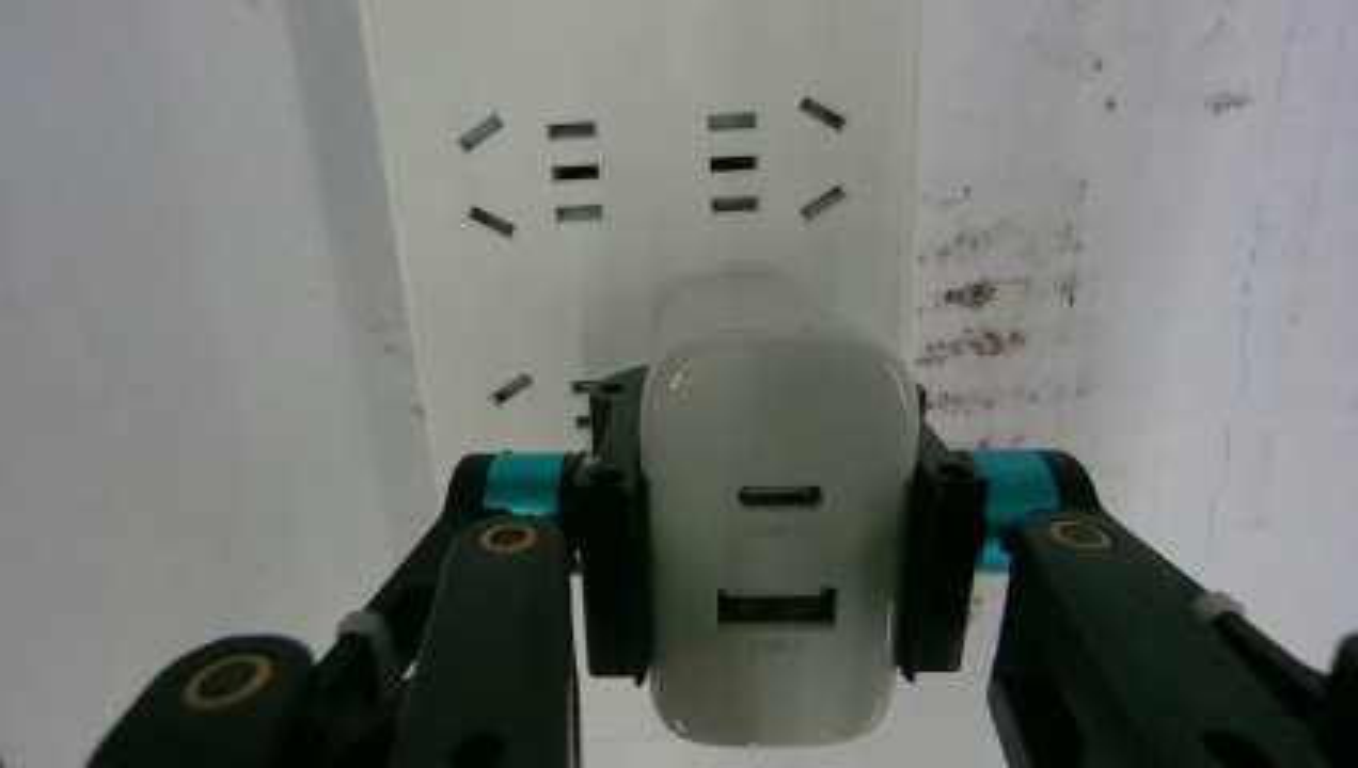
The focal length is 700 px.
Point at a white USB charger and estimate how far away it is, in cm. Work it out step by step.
Location: (779, 542)
Opposite edges: (648, 510), (904, 510)
Size in the image = 904 − 648 = 256 px
Actual size ≈ 2.9 cm
Depth = focal length × actual size / size in the image = 700 × 2.9 / 256 = 7.9 cm
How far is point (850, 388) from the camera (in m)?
0.075
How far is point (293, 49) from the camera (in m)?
0.131
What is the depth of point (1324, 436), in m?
0.156
